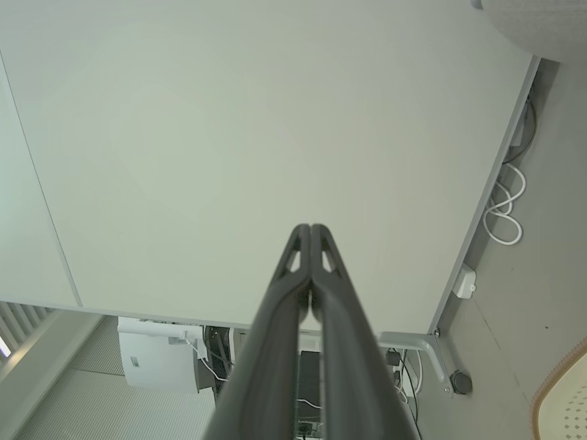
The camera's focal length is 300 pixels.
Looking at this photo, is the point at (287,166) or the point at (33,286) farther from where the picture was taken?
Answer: It would be the point at (33,286).
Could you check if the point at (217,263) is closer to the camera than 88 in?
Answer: yes
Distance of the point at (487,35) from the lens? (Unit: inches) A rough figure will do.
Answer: About 23 in.
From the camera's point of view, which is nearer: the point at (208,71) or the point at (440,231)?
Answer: Should be the point at (208,71).
